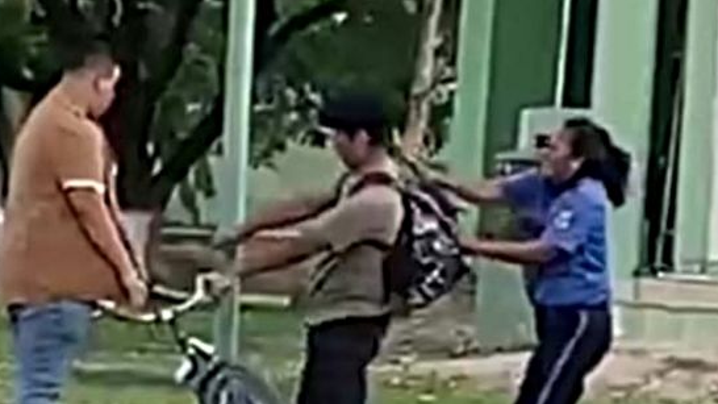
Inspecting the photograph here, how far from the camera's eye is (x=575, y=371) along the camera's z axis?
11.2 metres

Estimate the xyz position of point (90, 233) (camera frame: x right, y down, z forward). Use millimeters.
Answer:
(-872, 102, 10678)

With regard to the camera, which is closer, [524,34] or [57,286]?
[57,286]

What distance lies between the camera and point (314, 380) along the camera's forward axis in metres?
10.8

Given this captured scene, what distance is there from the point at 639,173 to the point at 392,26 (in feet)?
54.9

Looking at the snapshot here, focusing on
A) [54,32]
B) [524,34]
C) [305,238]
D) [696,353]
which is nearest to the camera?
[305,238]

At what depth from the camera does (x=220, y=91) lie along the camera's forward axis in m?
31.8

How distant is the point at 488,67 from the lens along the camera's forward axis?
931 inches

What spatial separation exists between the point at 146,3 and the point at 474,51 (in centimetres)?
996

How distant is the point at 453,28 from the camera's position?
35.4 metres

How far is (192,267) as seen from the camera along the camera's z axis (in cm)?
3235

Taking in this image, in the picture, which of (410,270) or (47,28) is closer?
(410,270)

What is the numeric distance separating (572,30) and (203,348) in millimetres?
12312

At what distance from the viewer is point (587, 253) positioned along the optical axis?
11158mm

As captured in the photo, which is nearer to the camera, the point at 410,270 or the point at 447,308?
the point at 410,270

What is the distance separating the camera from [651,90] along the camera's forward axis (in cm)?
2107

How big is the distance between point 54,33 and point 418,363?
1180 centimetres

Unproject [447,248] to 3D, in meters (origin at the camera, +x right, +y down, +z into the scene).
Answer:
(0.29, 0.15, 10.81)

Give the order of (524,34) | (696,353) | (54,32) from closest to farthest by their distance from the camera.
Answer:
(696,353)
(524,34)
(54,32)

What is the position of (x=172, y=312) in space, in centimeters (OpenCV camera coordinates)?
(-62, 37, 1103)

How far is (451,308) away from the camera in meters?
25.2

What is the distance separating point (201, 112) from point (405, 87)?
250 cm

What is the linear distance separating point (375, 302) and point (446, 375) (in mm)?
9274
